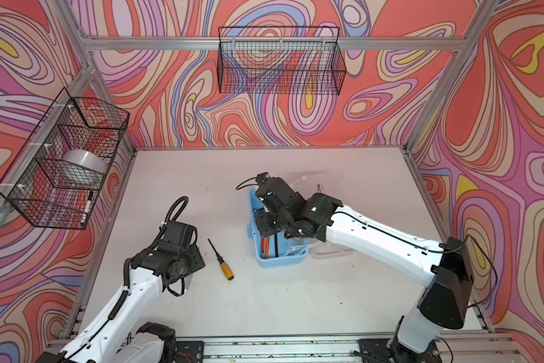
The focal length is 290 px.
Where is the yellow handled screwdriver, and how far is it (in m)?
(227, 273), 0.881 m
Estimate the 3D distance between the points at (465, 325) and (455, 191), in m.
0.667
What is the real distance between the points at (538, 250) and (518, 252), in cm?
5.4
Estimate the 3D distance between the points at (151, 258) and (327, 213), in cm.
36.0
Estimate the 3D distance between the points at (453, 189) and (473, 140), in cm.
18.4
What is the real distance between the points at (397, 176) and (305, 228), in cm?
76.2
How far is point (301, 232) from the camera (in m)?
0.543
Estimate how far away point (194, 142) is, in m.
1.257
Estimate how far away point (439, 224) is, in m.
1.061
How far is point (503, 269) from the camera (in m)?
0.798
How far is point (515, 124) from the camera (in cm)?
75.6
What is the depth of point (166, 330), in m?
0.670
